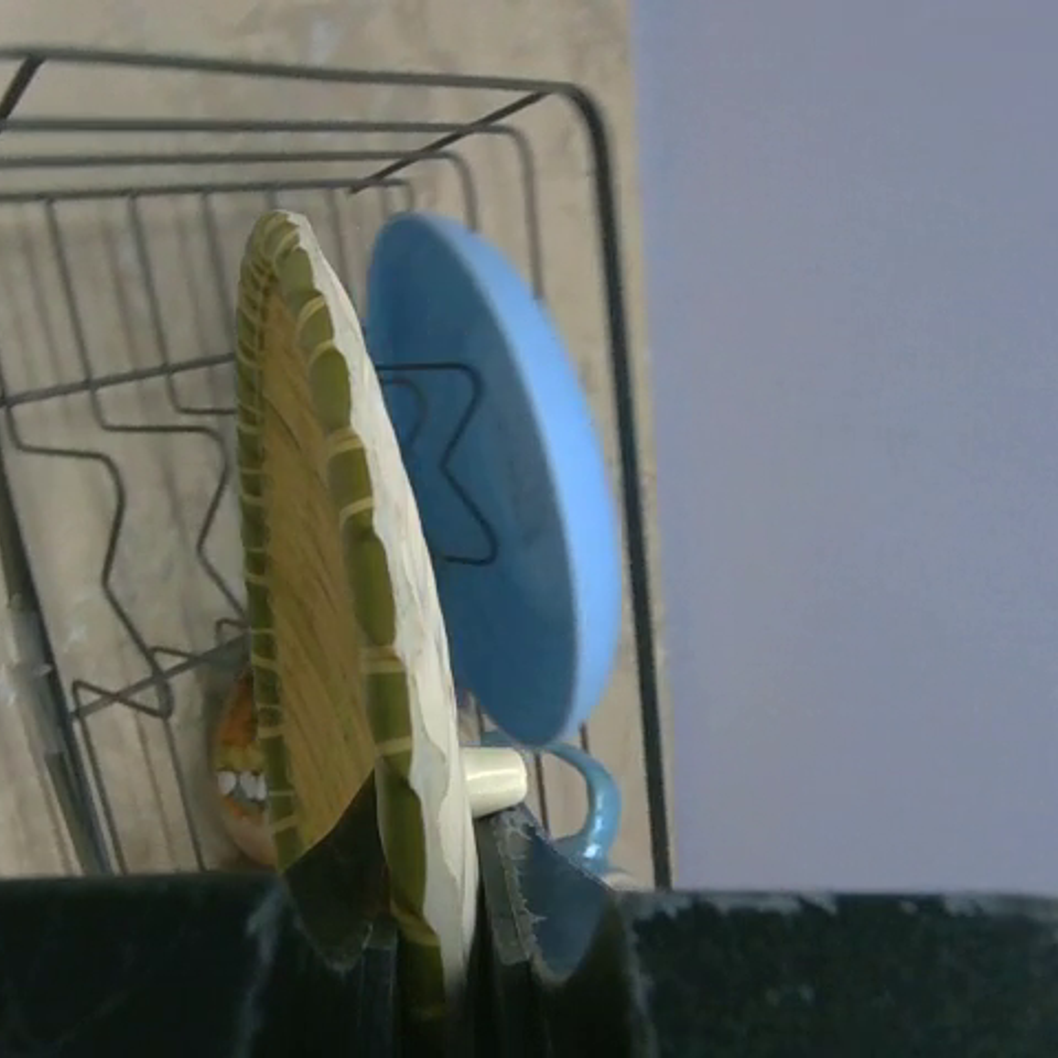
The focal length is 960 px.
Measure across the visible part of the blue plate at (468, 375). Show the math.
Actual size ≈ 16.6 cm
Edge pixels: (437, 217), (572, 731)
Size in pixels = √((572 − 437)² + (731 − 217)²) = 531 px
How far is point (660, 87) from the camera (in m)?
0.574
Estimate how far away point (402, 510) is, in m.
0.098
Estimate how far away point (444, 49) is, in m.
0.457
